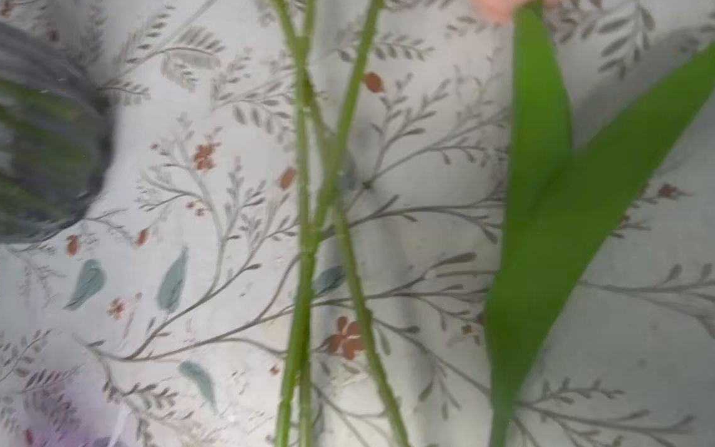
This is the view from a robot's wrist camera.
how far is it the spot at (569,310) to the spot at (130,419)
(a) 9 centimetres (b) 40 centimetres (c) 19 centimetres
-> (c)
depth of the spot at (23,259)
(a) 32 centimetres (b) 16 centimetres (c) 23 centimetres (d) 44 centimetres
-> (c)
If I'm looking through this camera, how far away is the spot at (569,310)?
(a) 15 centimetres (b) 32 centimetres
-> (a)
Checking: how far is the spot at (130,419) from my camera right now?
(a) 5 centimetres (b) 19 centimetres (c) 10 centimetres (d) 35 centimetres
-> (b)
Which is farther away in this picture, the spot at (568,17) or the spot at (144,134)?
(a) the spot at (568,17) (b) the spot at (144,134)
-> (b)
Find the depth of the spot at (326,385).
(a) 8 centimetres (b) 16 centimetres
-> (b)
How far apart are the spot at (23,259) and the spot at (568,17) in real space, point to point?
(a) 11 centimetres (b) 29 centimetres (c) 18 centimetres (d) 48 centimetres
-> (b)
